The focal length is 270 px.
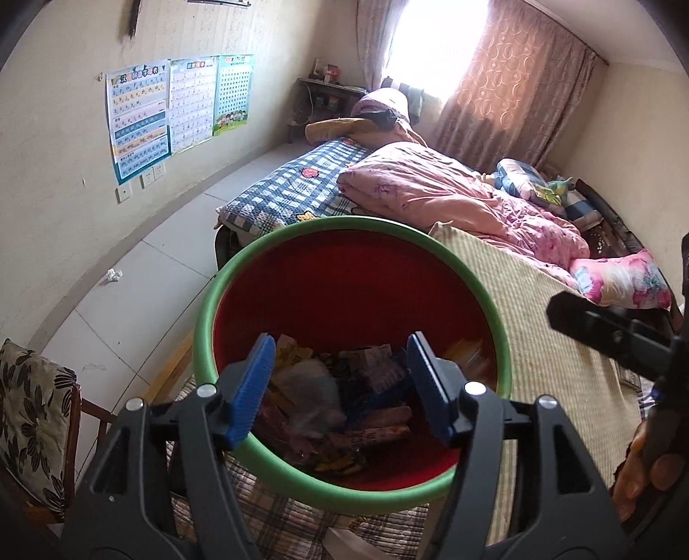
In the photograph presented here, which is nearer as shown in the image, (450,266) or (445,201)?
(450,266)

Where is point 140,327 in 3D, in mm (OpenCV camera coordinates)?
(-888, 251, 896)

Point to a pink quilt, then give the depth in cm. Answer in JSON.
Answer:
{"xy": [452, 194], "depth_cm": 96.4}

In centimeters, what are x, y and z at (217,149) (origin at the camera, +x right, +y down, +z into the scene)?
(-88.3, -85.0, 158.5)

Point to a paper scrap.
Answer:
(113, 275)

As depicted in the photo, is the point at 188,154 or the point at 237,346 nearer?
the point at 237,346

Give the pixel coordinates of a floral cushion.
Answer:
[30, 409]

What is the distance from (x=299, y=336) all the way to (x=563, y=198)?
206.6cm

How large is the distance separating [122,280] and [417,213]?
141.6cm

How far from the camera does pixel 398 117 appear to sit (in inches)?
60.46

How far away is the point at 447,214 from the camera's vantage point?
2.918 ft

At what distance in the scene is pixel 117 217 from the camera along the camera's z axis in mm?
981

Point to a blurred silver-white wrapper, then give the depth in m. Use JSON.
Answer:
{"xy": [310, 388], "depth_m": 0.247}

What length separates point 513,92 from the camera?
5.766ft

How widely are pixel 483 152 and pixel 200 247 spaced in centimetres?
266.2

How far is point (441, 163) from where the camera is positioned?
121.0 cm

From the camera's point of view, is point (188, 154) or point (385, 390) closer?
point (385, 390)

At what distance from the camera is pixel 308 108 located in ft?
7.83

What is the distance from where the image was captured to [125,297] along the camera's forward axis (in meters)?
0.95

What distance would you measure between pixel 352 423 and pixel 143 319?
1126 millimetres

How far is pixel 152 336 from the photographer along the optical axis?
0.89 metres
